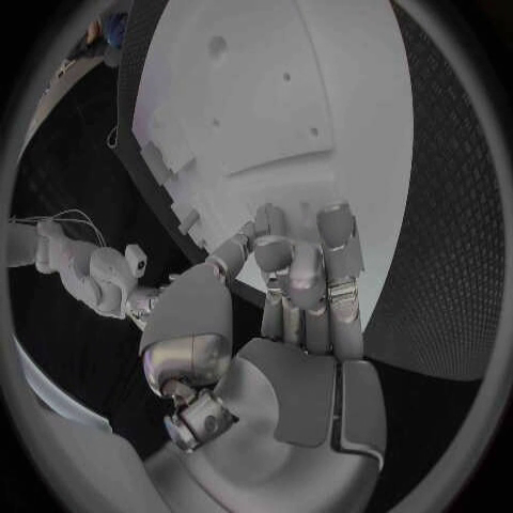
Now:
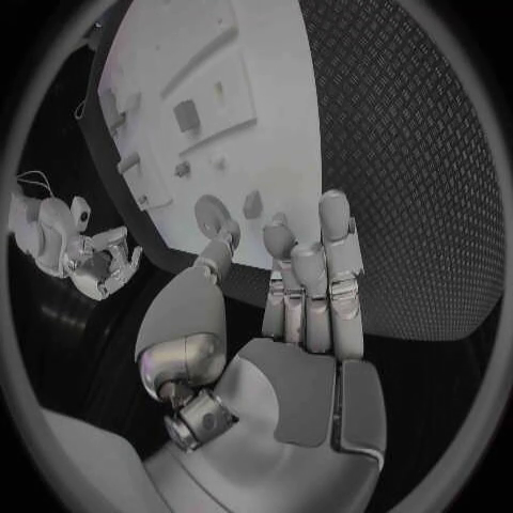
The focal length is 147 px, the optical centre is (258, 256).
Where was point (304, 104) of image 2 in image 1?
[386, 237]
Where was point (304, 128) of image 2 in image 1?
[380, 253]
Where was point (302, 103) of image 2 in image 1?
[385, 236]
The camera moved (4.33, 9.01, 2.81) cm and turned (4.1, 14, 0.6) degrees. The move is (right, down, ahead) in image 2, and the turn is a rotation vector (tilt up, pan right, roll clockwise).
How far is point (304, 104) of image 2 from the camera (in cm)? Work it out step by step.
In image 1: (386, 237)
Lens distortion: too large to triangulate
Estimated depth: about 8.9 cm
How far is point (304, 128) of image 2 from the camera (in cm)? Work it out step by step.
In image 1: (380, 253)
Lens distortion: too large to triangulate
Estimated depth: about 10.1 cm
